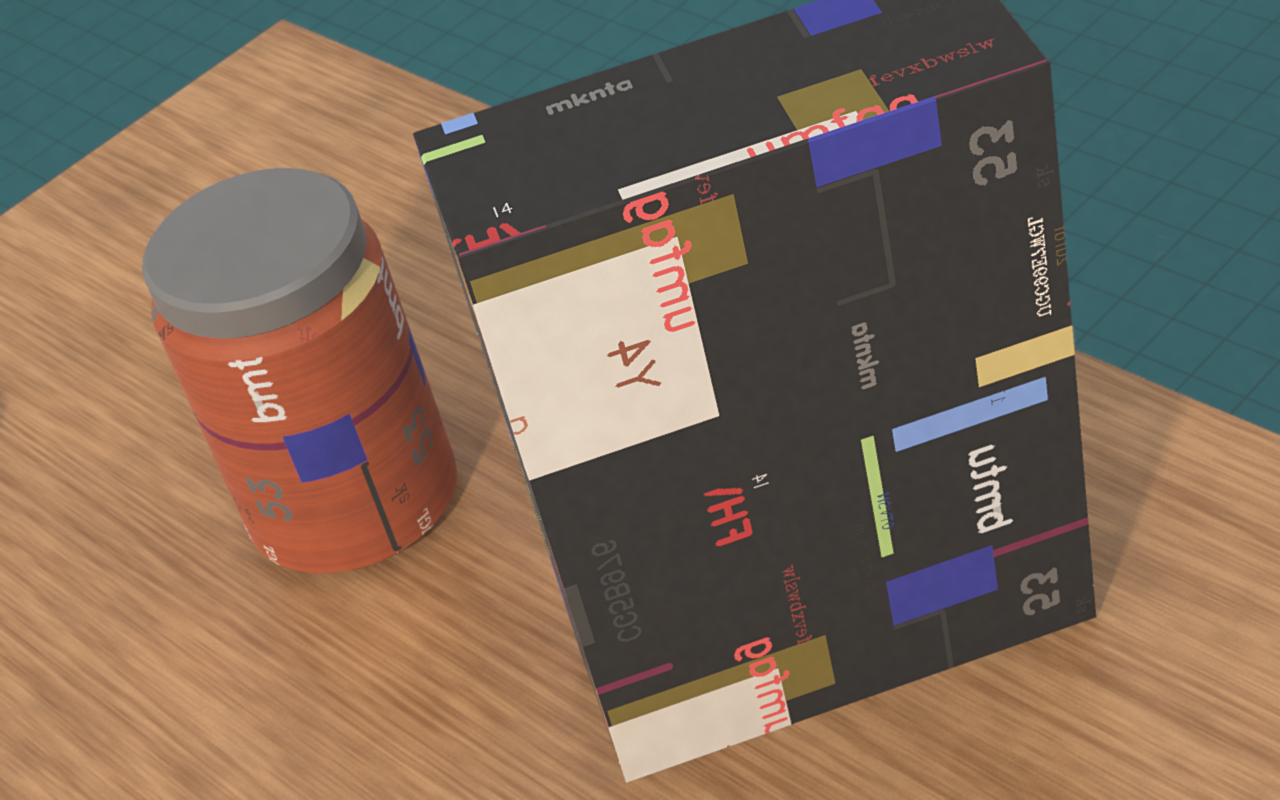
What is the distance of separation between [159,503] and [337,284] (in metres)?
0.164

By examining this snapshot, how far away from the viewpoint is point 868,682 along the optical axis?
0.703 metres

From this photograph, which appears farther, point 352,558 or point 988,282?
point 352,558

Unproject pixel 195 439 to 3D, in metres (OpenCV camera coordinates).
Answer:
(-0.171, 0.015, 0.863)

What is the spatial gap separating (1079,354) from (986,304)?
198 mm

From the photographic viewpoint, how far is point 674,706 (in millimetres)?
685

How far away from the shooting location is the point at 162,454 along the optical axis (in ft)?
2.822

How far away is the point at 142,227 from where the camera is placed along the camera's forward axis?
38.31 inches

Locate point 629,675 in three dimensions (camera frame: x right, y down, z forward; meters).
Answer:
(-0.003, 0.083, 0.671)

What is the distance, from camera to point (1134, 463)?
75.9 centimetres

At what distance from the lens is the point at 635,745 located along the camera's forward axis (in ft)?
2.268

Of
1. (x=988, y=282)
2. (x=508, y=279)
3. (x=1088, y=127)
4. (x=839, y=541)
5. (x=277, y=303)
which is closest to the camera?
(x=508, y=279)

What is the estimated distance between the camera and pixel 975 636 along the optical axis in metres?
0.703

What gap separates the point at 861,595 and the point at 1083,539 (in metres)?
0.072

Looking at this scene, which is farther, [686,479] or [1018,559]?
[1018,559]

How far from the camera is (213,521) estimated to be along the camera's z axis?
82.7 centimetres

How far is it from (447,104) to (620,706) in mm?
398
